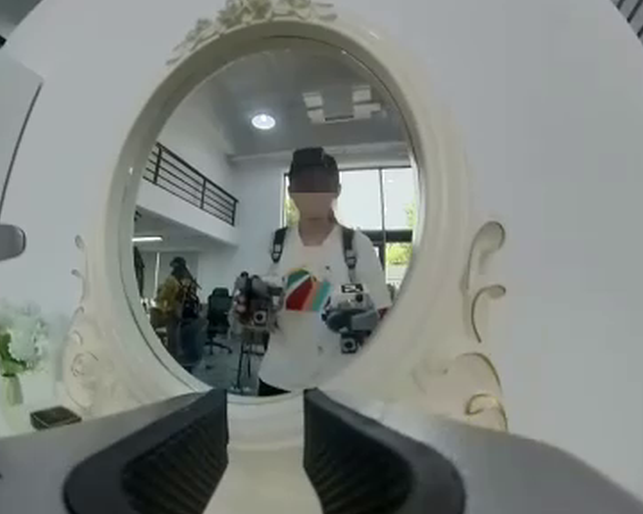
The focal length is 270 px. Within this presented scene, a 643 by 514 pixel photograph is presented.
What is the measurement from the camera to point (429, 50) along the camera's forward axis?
318 mm

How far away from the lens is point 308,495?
0.825 ft

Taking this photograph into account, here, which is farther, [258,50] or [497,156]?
[258,50]

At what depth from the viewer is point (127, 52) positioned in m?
0.453

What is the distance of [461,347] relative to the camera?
0.854 ft

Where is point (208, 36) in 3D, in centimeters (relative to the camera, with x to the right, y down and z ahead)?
(-17.6, -39.1, 36.4)

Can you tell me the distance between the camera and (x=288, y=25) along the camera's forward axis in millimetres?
355

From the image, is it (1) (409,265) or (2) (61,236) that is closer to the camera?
(1) (409,265)

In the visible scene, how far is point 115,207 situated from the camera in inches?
14.13

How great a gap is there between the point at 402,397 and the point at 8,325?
60.3cm

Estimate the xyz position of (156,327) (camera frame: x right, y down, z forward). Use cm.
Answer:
(-24.7, 11.0, 35.0)

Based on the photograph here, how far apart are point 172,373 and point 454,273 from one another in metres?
0.374

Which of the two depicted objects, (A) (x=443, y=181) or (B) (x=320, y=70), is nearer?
(A) (x=443, y=181)

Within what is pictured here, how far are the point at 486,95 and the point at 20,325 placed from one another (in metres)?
0.779

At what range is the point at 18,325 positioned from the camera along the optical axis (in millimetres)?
265

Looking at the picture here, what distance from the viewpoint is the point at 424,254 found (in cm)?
27.4

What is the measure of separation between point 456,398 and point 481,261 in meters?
0.141
